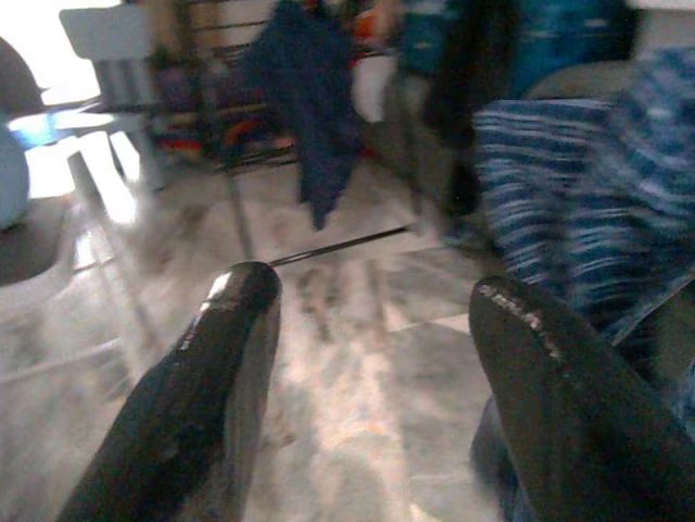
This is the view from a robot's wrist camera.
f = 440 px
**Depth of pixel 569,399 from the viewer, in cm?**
6 cm or so.

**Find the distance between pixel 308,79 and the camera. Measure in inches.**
Approximately 24 in.

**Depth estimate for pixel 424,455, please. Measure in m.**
Around 0.81 m.

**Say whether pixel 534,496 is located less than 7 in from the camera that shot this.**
yep

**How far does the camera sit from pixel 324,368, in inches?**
The depth is 38 in.

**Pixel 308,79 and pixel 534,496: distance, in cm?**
Straight line: 61 cm.

